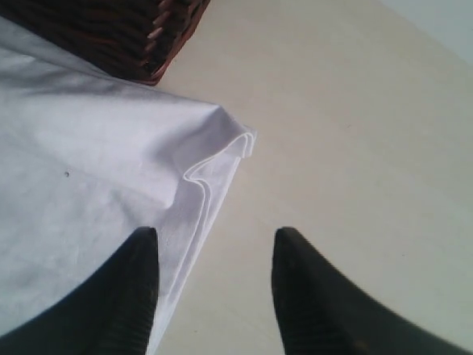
Input: How far to the left or right of where the gripper is pointing is the basket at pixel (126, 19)?
Output: left by 0.047 metres
Input: Advance the TCP 0.06 metres along its approach direction: would it remain short of the basket? Return a boolean.
Output: true
